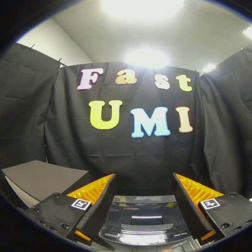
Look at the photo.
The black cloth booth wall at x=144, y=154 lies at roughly 100.3 centimeters from the camera.
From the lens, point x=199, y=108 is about 107.8 centimeters away.
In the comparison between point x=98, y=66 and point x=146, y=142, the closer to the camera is point x=146, y=142.
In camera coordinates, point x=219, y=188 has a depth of 59.3 centimeters.
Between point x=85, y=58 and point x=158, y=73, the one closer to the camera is point x=158, y=73.
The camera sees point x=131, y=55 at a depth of 243.3 centimeters.
